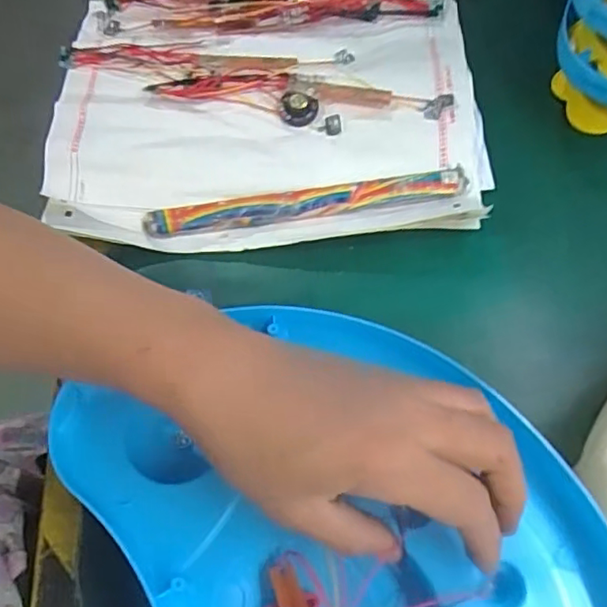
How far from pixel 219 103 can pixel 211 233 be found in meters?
0.099

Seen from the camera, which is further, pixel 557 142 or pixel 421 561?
pixel 557 142

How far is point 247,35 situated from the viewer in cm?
43.9

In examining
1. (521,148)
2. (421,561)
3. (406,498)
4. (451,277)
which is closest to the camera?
(406,498)

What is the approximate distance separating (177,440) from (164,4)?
35.0 cm

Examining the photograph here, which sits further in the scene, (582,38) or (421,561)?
(582,38)

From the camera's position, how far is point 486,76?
0.424m

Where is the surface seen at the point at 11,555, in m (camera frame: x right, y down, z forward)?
(-0.156, 0.134, 0.291)

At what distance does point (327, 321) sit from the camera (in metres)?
0.301

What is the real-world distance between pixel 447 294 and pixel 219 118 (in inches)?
7.74

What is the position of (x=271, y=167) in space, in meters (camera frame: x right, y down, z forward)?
(-0.023, -0.090, 0.391)

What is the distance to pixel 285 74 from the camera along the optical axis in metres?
0.421

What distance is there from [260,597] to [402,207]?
0.808 feet

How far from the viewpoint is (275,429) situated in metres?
0.212

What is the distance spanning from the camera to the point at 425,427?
0.739 ft

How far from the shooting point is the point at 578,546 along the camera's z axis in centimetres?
26.4

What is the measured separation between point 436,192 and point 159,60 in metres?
0.218

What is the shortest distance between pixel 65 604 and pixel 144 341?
0.542ft

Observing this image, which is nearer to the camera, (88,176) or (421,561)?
(421,561)

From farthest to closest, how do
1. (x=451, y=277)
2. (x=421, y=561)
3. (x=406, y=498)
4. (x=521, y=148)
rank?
(x=521, y=148) > (x=451, y=277) > (x=421, y=561) > (x=406, y=498)

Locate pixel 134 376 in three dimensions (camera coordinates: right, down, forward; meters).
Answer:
(-0.067, 0.029, 0.223)

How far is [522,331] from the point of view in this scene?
1.211 feet

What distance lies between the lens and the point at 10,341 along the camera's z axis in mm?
255
